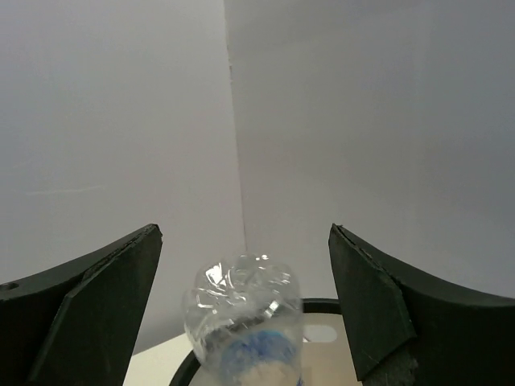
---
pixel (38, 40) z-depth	446 mm.
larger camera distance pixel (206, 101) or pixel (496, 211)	Pixel (206, 101).
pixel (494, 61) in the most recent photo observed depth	257 mm.
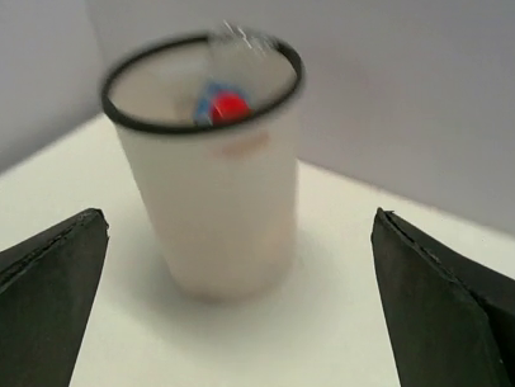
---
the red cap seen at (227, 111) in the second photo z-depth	421 mm.
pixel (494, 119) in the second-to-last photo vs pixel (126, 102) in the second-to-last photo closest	Pixel (494, 119) in the second-to-last photo.
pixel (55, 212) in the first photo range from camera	498 mm.
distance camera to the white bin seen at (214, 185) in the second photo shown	452 mm.
